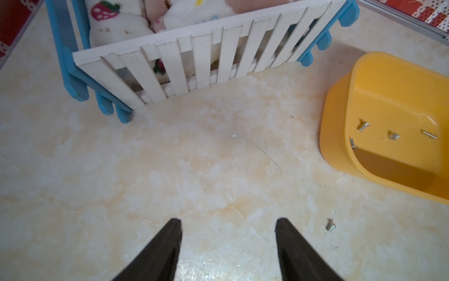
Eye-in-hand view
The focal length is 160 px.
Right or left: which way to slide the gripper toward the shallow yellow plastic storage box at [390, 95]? right
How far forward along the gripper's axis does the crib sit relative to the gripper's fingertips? 151 mm
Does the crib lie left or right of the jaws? right
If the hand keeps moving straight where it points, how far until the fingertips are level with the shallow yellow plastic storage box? 207 mm
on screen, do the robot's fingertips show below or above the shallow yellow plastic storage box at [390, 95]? below
